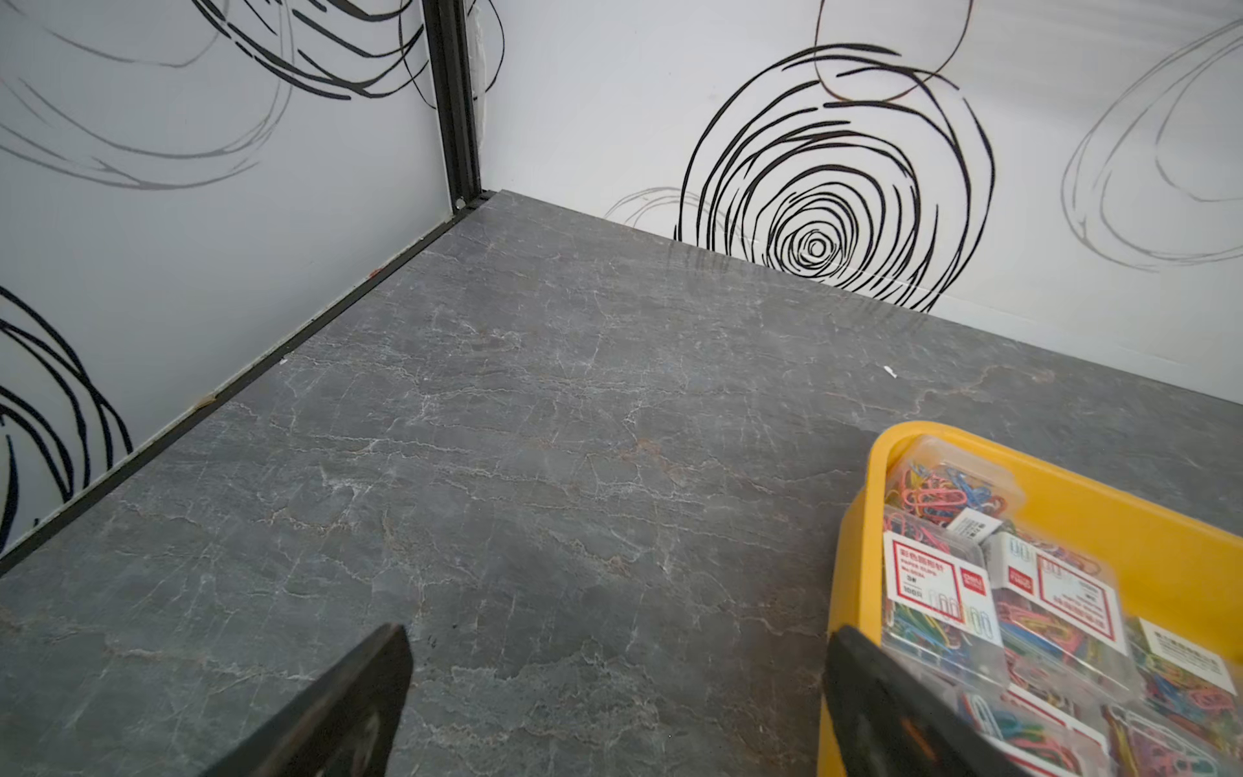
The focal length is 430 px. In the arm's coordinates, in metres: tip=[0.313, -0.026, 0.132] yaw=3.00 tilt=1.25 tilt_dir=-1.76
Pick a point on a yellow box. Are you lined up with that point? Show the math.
Yellow box: at (1128, 532)
Going straight down, the gripper lands at: (572, 742)
Error right in the image ≈ 0.285 m
Error up in the image ≈ 0.080 m
Image right, in the arm's axes = (cos(yaw), sin(yaw)) = (cos(3.00), sin(3.00)) = (-0.990, 0.141)
Image up, in the arm's axes = (-sin(yaw), cos(yaw)) = (-0.141, -0.990)
Move = error right × image right + error up × image up = 0.285 × (-0.990, 0.141) + 0.080 × (-0.141, -0.990) = (-0.293, -0.039) m
Goal = tip + move = (0.313, -0.026) + (-0.293, -0.039) = (0.020, -0.065) m
Length of the move = √((-0.293)² + (-0.039)²) = 0.296 m
Lined up (within 0.02 m)? 0.296 ≥ 0.02, so no
